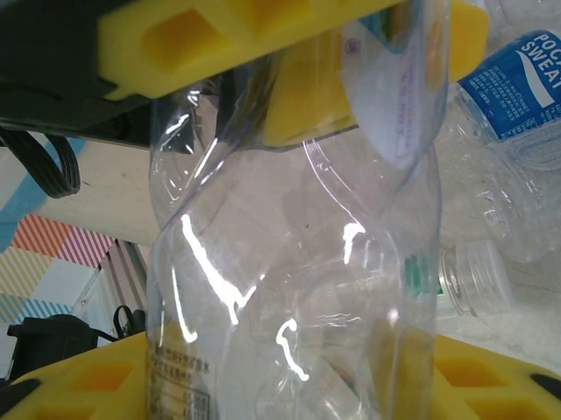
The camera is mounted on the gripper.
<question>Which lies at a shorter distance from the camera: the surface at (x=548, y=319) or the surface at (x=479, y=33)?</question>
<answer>surface at (x=479, y=33)</answer>
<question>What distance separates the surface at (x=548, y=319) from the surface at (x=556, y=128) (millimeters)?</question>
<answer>103</answer>
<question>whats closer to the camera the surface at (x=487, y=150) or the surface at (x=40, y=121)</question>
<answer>surface at (x=40, y=121)</answer>
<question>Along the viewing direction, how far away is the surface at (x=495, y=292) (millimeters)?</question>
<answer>174</answer>
